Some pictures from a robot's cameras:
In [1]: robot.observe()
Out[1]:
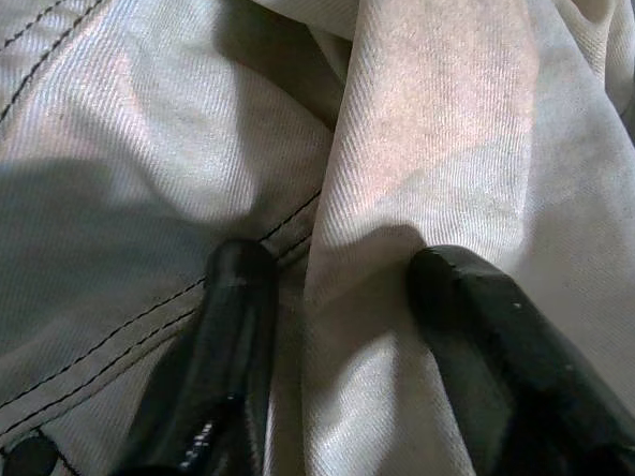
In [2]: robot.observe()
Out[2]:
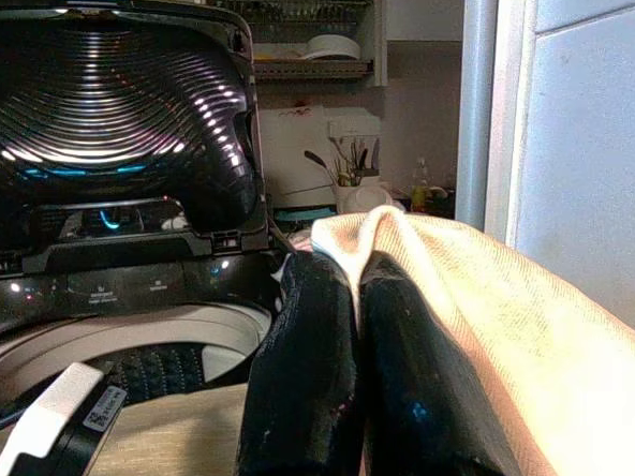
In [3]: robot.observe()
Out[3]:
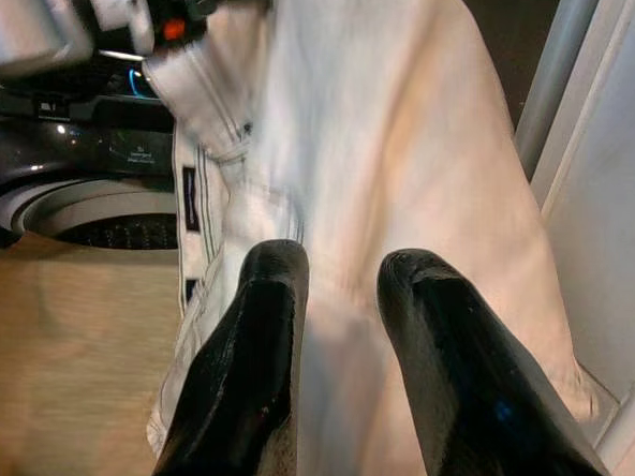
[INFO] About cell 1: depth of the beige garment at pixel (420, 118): 94 mm
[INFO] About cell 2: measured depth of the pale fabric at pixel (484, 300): 103 mm
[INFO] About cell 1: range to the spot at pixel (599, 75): 120 mm
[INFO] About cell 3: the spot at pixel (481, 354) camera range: 64 mm
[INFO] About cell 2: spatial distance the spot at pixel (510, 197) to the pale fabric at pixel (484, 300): 224 mm
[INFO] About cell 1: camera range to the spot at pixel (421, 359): 96 mm
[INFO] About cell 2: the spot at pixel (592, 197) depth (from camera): 239 mm
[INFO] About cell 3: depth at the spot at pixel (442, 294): 76 mm
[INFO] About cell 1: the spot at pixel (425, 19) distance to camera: 87 mm
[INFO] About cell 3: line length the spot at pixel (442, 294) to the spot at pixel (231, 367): 38 mm
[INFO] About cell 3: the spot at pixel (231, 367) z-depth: 61 mm
